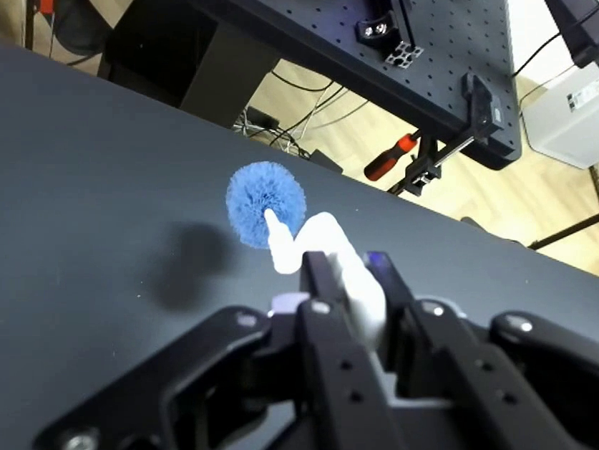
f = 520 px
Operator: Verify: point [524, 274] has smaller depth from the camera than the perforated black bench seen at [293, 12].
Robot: No
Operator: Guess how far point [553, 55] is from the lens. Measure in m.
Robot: 2.446 metres
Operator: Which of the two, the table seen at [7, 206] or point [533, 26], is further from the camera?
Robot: Point [533, 26]
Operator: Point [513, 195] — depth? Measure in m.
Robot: 2.265 metres
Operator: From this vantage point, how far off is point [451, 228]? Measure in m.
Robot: 0.676 metres
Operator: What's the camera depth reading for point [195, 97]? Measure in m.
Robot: 0.787 metres
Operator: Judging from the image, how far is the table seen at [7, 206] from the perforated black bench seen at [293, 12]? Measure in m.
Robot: 0.336 metres
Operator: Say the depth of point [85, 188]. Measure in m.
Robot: 0.453 metres
